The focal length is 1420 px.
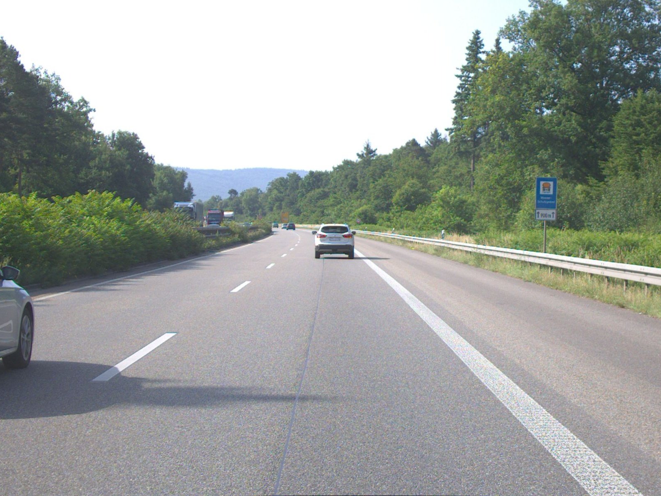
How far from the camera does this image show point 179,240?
57.6 m

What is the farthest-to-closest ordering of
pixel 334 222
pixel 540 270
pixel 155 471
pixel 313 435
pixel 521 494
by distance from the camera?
1. pixel 334 222
2. pixel 540 270
3. pixel 313 435
4. pixel 155 471
5. pixel 521 494

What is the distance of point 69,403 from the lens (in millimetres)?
11919

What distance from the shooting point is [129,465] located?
9.03m

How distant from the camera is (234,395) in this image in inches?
492

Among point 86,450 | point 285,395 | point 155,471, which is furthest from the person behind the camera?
point 285,395

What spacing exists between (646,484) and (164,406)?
472 centimetres

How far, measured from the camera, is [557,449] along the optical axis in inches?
377

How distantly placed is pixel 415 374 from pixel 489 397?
2.02 m

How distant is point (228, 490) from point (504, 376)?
6512 mm

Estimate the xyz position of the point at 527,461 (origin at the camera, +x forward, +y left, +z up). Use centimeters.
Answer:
(908, -127, -136)

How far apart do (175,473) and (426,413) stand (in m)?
3.29

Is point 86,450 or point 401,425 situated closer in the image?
point 86,450

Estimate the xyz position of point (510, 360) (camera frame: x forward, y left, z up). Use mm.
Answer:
(15766, -2002, -1248)

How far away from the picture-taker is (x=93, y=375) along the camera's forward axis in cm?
1410

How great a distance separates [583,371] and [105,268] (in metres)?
27.3

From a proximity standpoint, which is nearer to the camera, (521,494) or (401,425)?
(521,494)

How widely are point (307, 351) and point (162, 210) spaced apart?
44894 millimetres

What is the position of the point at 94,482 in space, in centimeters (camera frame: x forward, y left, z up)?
(828, 138, -136)

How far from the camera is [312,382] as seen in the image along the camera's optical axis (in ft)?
44.3

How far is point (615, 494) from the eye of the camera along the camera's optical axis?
26.4 feet

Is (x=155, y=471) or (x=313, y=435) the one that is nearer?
(x=155, y=471)

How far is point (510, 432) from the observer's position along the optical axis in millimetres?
10345
